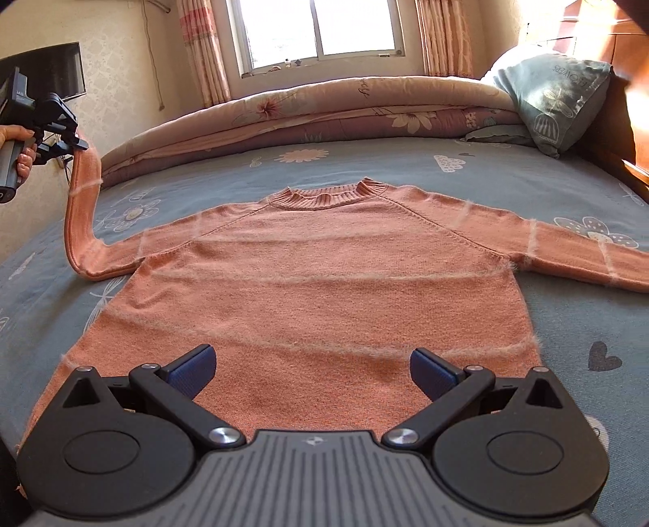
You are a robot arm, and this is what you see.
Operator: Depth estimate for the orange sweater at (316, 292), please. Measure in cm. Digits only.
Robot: 29.0
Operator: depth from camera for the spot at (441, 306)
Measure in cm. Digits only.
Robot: 24.3
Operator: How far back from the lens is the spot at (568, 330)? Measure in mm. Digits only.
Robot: 193
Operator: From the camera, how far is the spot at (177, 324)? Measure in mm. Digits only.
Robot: 280
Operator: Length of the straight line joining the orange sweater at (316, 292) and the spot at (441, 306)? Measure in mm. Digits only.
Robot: 117
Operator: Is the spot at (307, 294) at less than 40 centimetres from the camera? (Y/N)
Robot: Y
